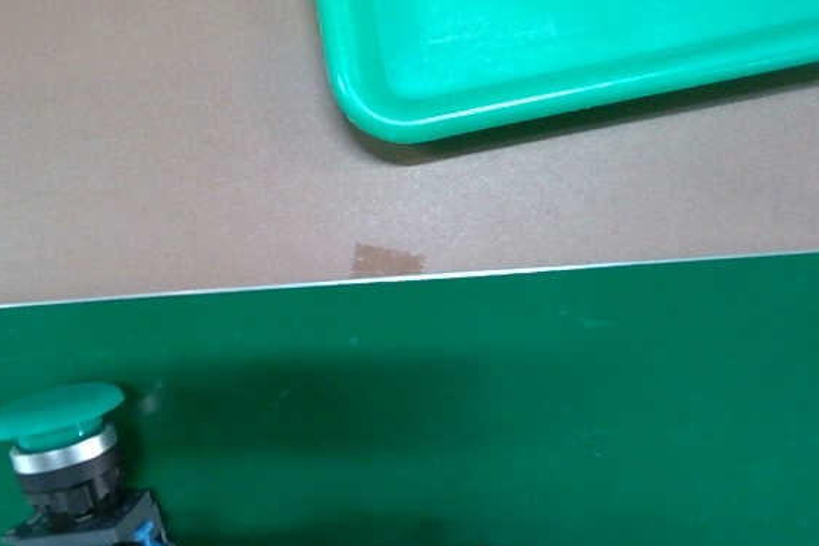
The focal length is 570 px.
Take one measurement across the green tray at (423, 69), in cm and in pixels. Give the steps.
Physical span ≈ 15.8 cm
Opposite edges: (329, 71), (766, 71)
Span in pixels = 766 - 329 = 437 px
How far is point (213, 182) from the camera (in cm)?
24.3
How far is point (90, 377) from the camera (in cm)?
18.2
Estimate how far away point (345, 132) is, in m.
0.236
